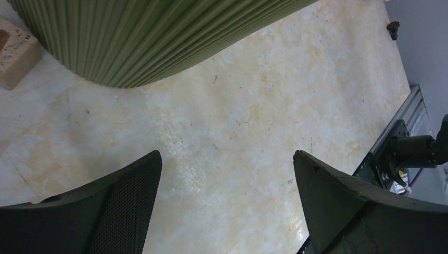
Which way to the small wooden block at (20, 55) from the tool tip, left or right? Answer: left
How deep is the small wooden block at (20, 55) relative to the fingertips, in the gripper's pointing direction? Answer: 1.2 in
